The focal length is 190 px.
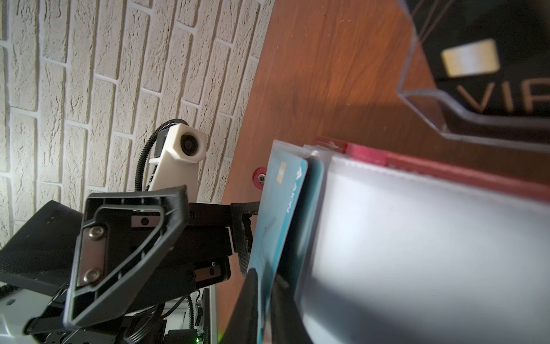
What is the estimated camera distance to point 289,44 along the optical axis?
27.2 centimetres

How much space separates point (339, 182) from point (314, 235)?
0.069ft

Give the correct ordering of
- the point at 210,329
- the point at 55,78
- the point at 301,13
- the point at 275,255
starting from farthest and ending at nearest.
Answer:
the point at 55,78, the point at 210,329, the point at 301,13, the point at 275,255

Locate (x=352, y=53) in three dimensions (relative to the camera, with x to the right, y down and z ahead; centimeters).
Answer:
(6.5, -7.8, 14.1)

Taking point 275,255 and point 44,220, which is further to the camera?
point 44,220

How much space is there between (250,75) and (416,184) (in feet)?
1.766

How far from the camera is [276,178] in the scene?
102 mm

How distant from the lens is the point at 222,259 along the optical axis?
0.182 meters

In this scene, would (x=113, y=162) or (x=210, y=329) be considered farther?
(x=113, y=162)

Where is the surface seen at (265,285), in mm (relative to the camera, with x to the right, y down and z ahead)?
(1, 49, 86)

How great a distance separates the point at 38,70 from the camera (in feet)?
1.330

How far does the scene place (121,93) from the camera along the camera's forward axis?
0.457 m

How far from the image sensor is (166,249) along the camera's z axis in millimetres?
91

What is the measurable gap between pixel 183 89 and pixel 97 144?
0.244 m

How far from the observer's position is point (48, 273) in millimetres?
150

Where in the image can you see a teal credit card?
(280, 214)

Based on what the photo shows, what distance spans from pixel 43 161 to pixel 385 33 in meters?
0.688

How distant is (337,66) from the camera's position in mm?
154
